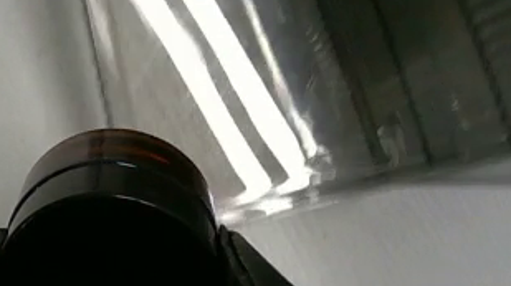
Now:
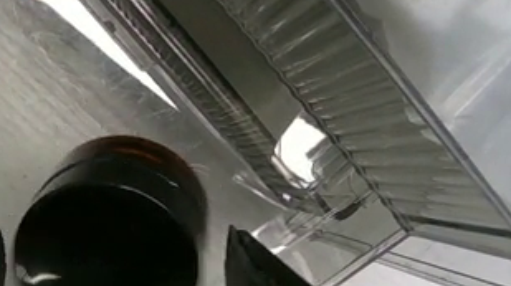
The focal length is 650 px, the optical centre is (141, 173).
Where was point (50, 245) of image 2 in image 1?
moved
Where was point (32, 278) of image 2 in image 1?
moved
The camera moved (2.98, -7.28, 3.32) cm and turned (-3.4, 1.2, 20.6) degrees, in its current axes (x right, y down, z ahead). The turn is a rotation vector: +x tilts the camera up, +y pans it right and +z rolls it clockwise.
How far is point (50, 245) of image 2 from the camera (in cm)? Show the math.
In image 1: it moved, so can't triangulate
Depth ≈ 17.5 cm
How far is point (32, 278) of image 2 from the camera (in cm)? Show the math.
In image 1: it moved, so can't triangulate
Depth ≈ 17.6 cm
